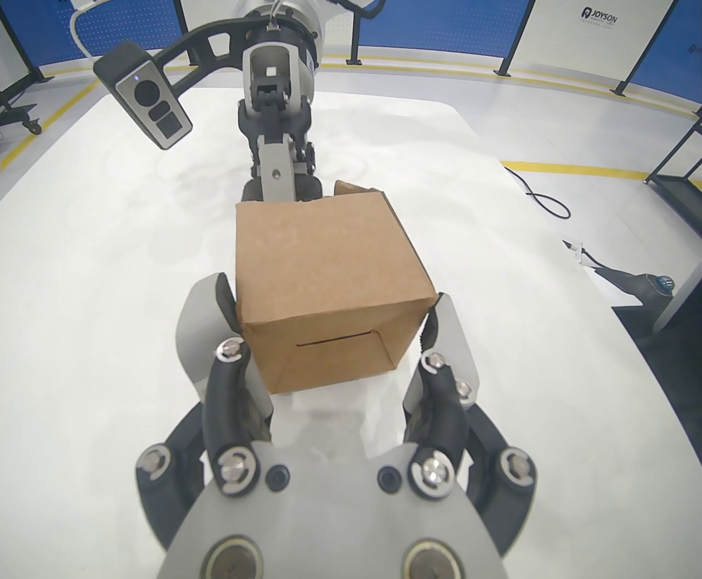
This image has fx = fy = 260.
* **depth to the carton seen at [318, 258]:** 4.5 inches.
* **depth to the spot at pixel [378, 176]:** 12.1 inches.
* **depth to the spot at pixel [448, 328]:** 3.9 inches.
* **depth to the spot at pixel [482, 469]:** 2.9 inches.
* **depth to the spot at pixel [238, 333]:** 3.7 inches.
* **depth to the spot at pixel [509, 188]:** 12.4 inches.
